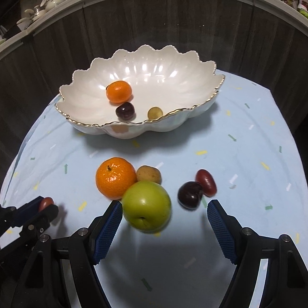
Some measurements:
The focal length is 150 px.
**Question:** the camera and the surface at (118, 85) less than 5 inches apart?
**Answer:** No.

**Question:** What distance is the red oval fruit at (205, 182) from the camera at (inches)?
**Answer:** 5.9

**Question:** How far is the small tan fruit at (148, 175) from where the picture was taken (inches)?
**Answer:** 6.0

